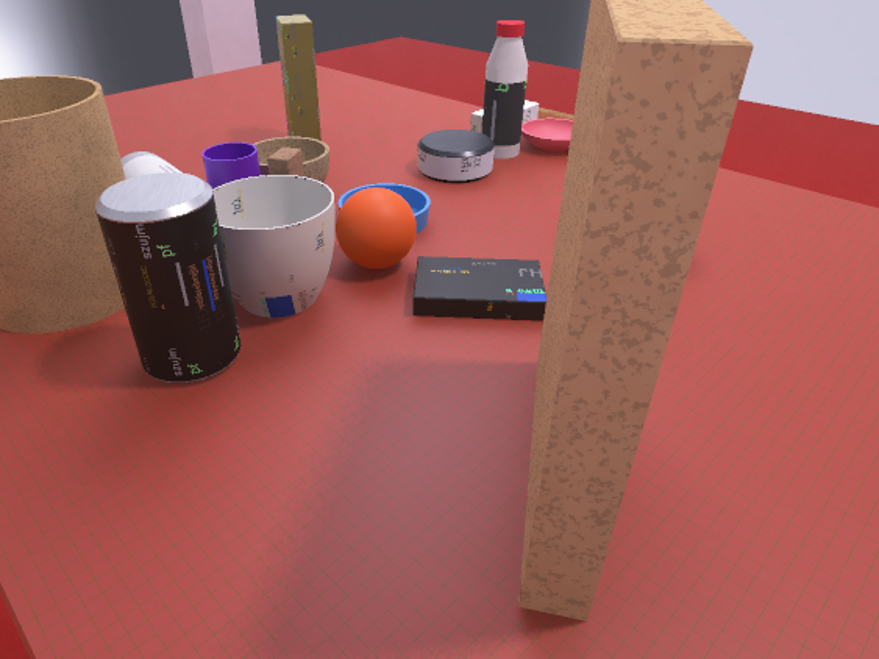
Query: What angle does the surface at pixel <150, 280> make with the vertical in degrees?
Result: 0
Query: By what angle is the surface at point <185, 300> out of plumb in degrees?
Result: 0
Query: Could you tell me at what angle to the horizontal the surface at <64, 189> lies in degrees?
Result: 90
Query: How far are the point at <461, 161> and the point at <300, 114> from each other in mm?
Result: 211
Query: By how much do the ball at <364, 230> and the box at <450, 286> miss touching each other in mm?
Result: 9
